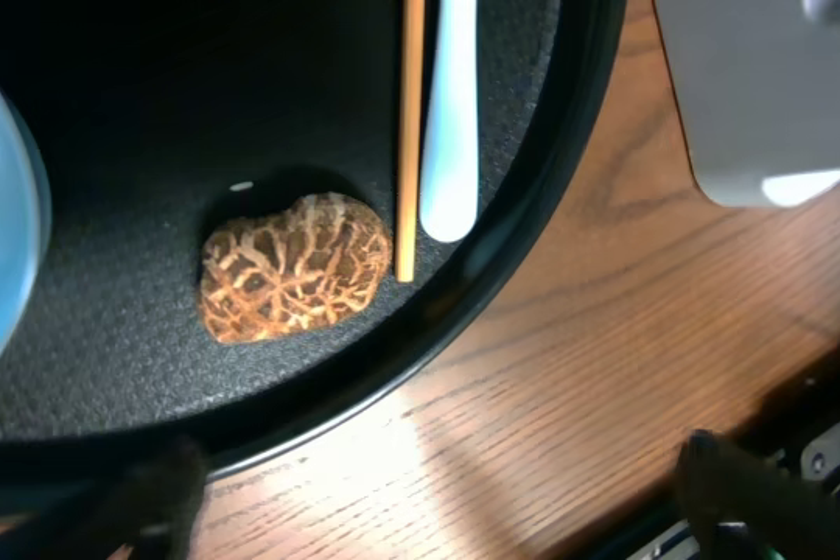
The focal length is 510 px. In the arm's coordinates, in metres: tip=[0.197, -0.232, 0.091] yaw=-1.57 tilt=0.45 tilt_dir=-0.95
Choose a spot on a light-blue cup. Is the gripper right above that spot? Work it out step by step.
Light-blue cup: pixel (11, 240)
Spot straight below the gripper: (344, 324)
Error right in the image ~ -0.085 m
Error up in the image ~ 0.036 m
Image right, in the arm's axes = (cos(yaw), sin(yaw)) = (cos(-1.57), sin(-1.57)) = (0.001, -1.000)
Image up, in the arm's axes = (-sin(yaw), cos(yaw)) = (1.000, 0.001)
Move = error right * image right + error up * image up = -0.085 * (0.001, -1.000) + 0.036 * (1.000, 0.001) = (0.036, 0.085) m
New position = tip + move = (0.197, -0.232) + (0.036, 0.085) = (0.233, -0.147) m
Distance to move = sqrt(0.036**2 + 0.085**2) = 0.092 m
Lined up (within 0.02 m)? 0.092 >= 0.02, so no
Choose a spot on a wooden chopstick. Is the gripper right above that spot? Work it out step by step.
Wooden chopstick: pixel (413, 53)
Spot straight below the gripper: (344, 324)
Error right in the image ~ 0.024 m
Error up in the image ~ 0.092 m
Image right, in the arm's axes = (cos(yaw), sin(yaw)) = (cos(-1.57), sin(-1.57)) = (0.001, -1.000)
Image up, in the arm's axes = (-sin(yaw), cos(yaw)) = (1.000, 0.001)
Move = error right * image right + error up * image up = 0.024 * (0.001, -1.000) + 0.092 * (1.000, 0.001) = (0.092, -0.024) m
New position = tip + move = (0.197, -0.232) + (0.092, -0.024) = (0.289, -0.256) m
Distance to move = sqrt(0.092**2 + (-0.024)**2) = 0.095 m
Lined up (within 0.02 m)? 0.095 >= 0.02, so no
